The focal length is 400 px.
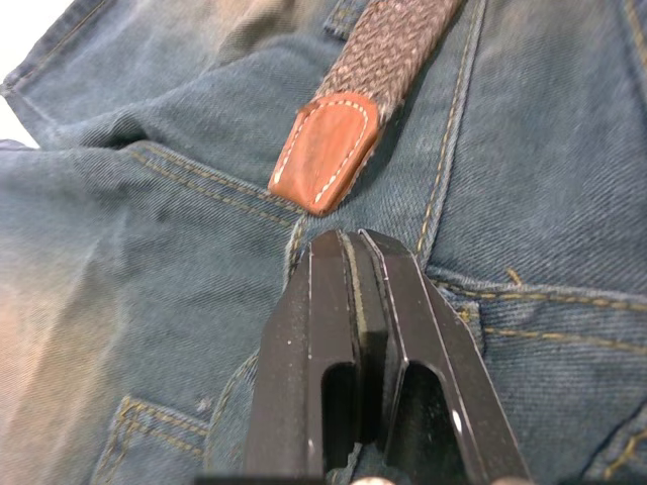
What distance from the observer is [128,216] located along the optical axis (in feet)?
0.41

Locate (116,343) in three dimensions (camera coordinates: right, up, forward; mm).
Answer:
(-59, -29, 113)

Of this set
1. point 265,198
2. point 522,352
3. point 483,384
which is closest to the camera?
point 483,384

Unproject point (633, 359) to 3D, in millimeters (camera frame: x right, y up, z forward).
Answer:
(55, -21, 69)

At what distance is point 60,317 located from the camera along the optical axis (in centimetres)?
12.3

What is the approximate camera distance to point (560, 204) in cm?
8.7

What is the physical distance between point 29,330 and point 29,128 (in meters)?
0.10

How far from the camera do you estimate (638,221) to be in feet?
0.25

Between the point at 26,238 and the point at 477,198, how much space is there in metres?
0.15

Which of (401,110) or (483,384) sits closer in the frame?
(483,384)

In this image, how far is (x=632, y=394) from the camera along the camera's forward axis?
68 mm

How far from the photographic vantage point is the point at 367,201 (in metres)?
0.10

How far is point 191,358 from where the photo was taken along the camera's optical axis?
0.11 m

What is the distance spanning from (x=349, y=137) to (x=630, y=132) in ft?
0.20

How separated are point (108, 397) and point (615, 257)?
12.9 cm

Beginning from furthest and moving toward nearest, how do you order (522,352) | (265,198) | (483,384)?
(265,198) → (522,352) → (483,384)

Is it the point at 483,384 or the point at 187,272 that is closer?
the point at 483,384

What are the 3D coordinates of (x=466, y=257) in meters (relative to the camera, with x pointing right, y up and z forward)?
(0.032, -0.004, 0.088)

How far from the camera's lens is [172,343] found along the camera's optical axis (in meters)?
0.11

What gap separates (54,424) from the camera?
0.374ft

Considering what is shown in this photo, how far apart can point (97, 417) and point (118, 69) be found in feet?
0.48

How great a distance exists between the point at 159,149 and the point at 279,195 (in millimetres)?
44

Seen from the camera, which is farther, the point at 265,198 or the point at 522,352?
the point at 265,198
